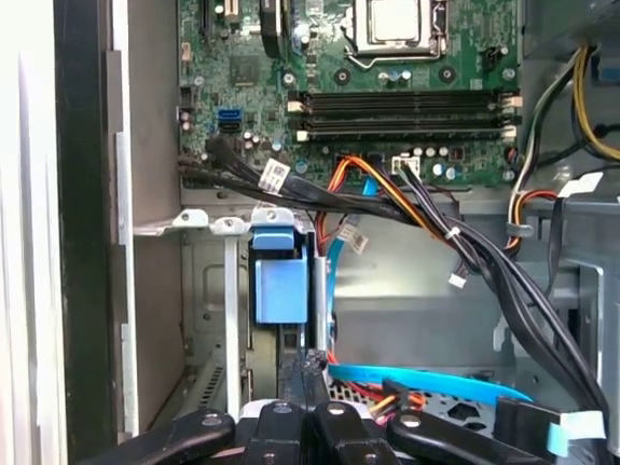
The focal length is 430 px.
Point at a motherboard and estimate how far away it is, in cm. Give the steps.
Position in the image: (324, 54)
Edges: (180, 66), (517, 66)
Apparent size = 517 - 180 = 337 px
True size: about 24.2 cm
Depth = focal length * true size / apparent size = 430 * 24.2 / 337 = 30.9 cm
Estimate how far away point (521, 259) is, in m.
0.295
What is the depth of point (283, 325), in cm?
18.2
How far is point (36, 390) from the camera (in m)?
0.354
